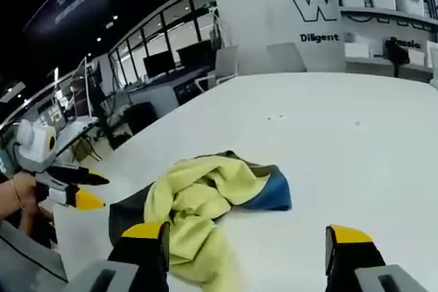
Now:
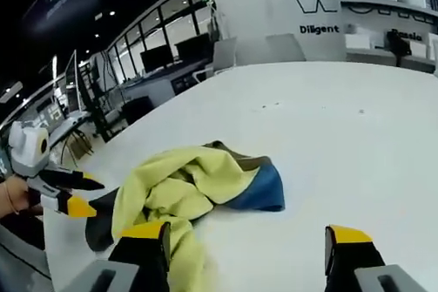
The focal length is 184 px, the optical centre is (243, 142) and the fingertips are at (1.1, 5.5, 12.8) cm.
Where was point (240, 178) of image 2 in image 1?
[254, 183]
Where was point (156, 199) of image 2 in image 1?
[183, 201]
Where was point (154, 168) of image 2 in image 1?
[182, 175]
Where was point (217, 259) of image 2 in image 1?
[237, 251]
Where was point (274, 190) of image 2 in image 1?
[282, 193]
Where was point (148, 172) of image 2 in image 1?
[177, 178]
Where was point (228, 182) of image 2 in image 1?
[244, 187]
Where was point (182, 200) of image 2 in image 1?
[206, 202]
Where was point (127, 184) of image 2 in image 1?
[157, 189]
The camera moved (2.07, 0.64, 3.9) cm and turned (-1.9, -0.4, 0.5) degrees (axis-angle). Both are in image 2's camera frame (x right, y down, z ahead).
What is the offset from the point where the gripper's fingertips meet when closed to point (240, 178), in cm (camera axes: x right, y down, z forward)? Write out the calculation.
In image 1: (254, 183)
Lens distortion: small
Corrected for the turn = (254, 183) rotated by (1.9, 0.4, -0.5) degrees = (256, 177)
Shift in x = 256 - 240 = 16 px
Pixels from centre = 256 - 243 = 13 px
Depth = (focal length × move right - pixels from centre × move ahead) / shift = (184 × 2.07 - 13 × 3.9) / 16 = (380.88 - 50.7) / 16 = 330.18 / 16 = 20.6 cm
Right of the camera = (x - centre x) × depth / focal length = (240 - 243) × 20.6 / 184 = -0.3 cm
Down from the camera = (y - centre y) × depth / focal length = (178 - 142) × 20.6 / 184 = 4.0 cm
Offset = (right, down, depth) - fingertips = (-0.3, 4.0, 20.6) - (1.1, 5.5, 12.8) = (-1.4, -1.5, 7.8) cm
If I closed now, would that point be between the fingertips? no
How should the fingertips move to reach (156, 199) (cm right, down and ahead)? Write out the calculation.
In image 1: (183, 201)
Lens distortion: too large to triangulate
Depth ≈ 17.6 cm
Right of the camera ≈ -9.4 cm
Down from the camera ≈ 6.1 cm
Offset = (right, down, depth) - fingertips = (-9.4, 6.1, 17.6) - (1.1, 5.5, 12.8) = (-10.5, 0.6, 4.8) cm
If I closed now, would that point be between the fingertips? no
